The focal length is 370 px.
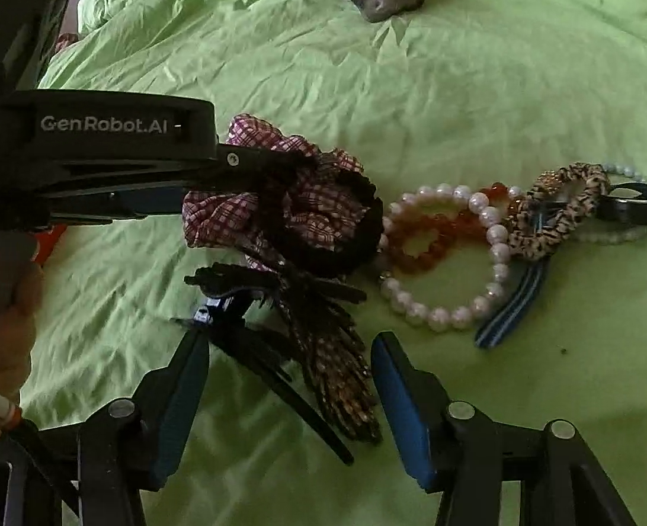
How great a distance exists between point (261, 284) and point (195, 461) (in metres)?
0.081

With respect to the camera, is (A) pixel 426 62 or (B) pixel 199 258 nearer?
(B) pixel 199 258

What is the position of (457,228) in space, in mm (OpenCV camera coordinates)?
(60, -15, 156)

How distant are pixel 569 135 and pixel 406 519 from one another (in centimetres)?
20.2

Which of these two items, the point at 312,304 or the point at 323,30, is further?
the point at 323,30

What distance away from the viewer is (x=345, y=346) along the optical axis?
0.122m

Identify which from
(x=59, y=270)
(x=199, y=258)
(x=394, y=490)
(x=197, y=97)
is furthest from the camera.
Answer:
(x=197, y=97)

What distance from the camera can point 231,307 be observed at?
13.0 centimetres

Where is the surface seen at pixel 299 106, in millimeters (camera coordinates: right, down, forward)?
(-15, -105, 228)

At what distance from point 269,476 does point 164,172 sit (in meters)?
0.114

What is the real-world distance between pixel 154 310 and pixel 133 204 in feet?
0.184

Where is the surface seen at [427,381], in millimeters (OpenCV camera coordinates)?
(28, 32, 92)

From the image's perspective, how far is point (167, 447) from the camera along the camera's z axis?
0.065 m

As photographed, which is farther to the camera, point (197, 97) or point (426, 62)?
point (197, 97)

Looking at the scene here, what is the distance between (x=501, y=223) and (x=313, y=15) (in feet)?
0.990

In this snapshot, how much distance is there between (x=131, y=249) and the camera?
0.661 feet

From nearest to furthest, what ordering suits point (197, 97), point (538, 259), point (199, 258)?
point (538, 259), point (199, 258), point (197, 97)

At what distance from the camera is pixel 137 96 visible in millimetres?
79

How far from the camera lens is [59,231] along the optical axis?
0.232 meters

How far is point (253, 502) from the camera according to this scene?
0.366 ft

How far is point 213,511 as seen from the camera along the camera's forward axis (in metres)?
0.111

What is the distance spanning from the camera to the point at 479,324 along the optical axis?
0.133 m

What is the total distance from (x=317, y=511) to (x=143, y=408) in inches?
2.99
